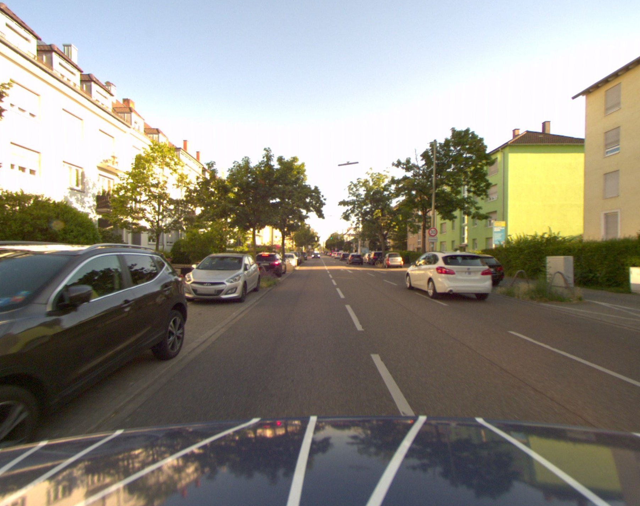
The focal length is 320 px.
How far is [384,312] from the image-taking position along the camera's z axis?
338 inches

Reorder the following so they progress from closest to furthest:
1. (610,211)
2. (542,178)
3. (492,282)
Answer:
(492,282), (610,211), (542,178)

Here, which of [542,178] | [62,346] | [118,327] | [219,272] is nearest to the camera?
[62,346]

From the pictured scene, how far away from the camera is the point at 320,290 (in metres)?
13.7

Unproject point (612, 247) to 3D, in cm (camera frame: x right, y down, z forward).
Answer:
(1081, -20, 1219)

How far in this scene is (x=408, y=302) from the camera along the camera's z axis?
10.2 metres

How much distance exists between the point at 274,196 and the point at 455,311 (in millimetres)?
8273

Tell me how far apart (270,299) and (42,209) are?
9620mm

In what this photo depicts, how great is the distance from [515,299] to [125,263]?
38.2ft

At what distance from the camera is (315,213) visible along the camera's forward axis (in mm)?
29248

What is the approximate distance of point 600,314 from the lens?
8704 millimetres

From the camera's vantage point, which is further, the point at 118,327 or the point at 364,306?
the point at 364,306

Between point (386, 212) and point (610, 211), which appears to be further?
point (386, 212)

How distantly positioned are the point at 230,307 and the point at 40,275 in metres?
6.94

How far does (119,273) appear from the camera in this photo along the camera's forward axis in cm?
364

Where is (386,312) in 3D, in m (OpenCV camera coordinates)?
(1.73, 1.58, 8.57)

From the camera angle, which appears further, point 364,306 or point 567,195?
point 567,195

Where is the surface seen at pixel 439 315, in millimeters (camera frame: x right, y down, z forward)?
(3060, 1590, 8336)

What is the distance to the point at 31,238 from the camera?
11449mm

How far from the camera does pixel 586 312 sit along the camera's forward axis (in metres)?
9.04

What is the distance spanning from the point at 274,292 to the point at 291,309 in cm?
411

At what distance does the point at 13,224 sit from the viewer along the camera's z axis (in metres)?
11.3

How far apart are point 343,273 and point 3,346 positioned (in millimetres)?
22045
